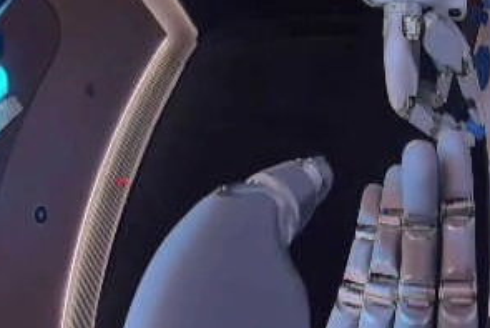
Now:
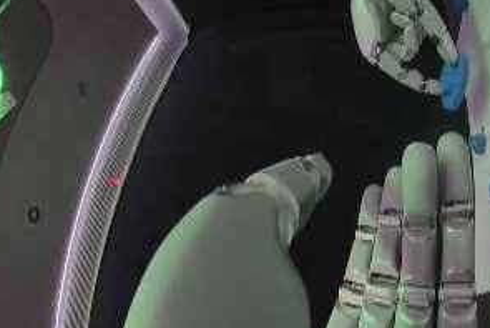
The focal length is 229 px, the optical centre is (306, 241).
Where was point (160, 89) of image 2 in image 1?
[168, 91]
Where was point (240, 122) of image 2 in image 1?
[249, 127]
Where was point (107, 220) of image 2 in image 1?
[113, 222]
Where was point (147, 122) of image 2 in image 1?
[154, 124]
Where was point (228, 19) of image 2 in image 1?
[237, 22]
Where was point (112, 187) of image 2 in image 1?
[120, 187]
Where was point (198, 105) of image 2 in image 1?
[207, 109]
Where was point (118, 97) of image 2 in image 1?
[126, 98]
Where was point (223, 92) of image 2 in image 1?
[232, 96]
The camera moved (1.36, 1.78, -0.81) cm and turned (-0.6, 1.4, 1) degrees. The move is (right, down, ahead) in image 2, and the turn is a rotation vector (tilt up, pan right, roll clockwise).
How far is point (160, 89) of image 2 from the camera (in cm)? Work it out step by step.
Same point in image 1: (168, 91)
Lens distortion: too large to triangulate
Depth by eye: about 139.7 cm
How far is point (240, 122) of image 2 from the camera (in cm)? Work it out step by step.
Same point in image 1: (249, 127)
Lens distortion: too large to triangulate
Depth by eye: about 103.4 cm
